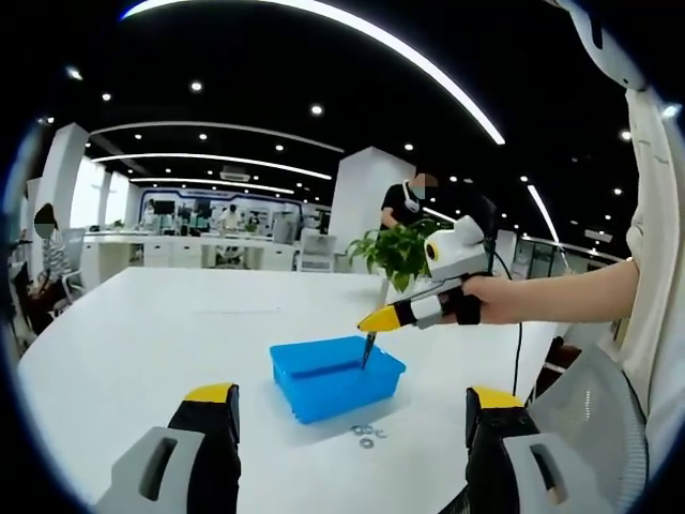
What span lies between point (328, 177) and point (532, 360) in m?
5.060

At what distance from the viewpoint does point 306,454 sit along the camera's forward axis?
18.1 centimetres

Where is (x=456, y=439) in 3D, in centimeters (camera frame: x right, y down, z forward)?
(13.0, 20.7, 21.5)

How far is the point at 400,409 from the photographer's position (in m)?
0.279

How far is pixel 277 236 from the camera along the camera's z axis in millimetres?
3335

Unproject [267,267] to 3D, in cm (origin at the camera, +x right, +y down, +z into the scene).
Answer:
(-108.5, -14.3, 263.7)

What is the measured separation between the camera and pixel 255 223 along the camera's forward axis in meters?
4.881

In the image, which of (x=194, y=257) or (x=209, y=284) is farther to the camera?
(x=194, y=257)

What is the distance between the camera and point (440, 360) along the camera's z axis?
43.9 centimetres

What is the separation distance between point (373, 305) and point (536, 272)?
17.608ft

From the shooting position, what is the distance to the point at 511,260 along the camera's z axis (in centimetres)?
449.1

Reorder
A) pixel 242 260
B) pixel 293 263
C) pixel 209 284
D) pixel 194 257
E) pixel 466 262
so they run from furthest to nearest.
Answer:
1. pixel 242 260
2. pixel 293 263
3. pixel 194 257
4. pixel 209 284
5. pixel 466 262

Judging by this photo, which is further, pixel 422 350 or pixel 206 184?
pixel 206 184

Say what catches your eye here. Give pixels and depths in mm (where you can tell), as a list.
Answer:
- tweezers (367,349)
- potted plant (399,252): 745 mm
- white table (162,343)
- blue container (331,378): 330 mm

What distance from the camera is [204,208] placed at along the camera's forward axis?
4151 mm

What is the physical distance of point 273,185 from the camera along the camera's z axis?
4962mm

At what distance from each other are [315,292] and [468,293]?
65.6 cm

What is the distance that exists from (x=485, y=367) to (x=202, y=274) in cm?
103.8
